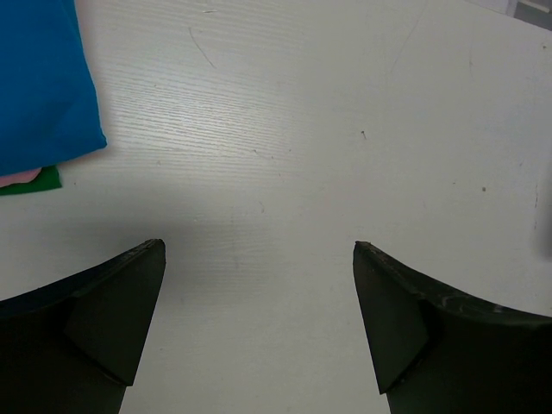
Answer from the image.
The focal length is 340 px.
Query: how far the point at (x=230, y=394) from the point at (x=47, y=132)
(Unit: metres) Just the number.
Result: 0.309
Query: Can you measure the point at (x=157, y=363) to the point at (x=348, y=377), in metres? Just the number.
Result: 0.231
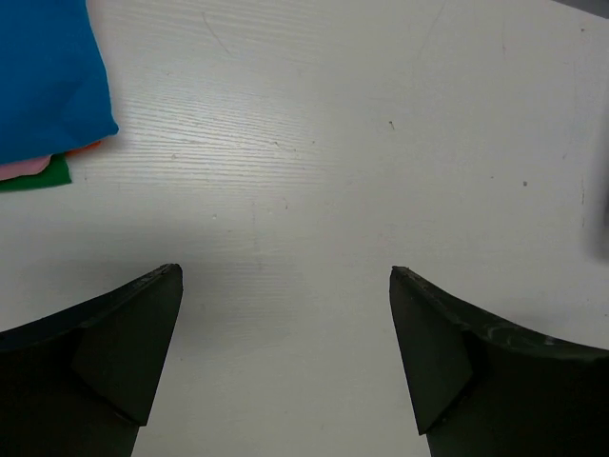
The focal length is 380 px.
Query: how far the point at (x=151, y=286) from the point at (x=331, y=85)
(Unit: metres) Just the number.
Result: 0.294
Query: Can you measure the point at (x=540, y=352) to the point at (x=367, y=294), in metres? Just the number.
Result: 0.340
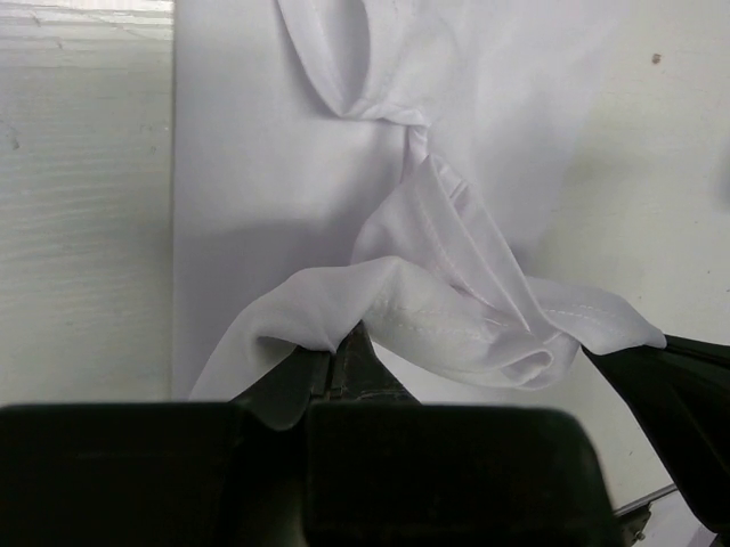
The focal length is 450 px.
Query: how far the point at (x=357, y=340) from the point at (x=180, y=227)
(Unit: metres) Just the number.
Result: 0.106
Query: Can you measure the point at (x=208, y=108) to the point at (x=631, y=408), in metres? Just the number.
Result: 0.211
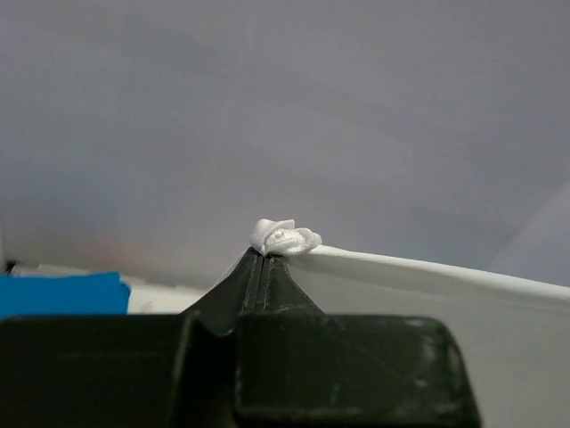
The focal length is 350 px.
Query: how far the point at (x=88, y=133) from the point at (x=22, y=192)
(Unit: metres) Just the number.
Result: 0.192
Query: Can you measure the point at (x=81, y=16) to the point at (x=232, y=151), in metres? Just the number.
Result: 0.306
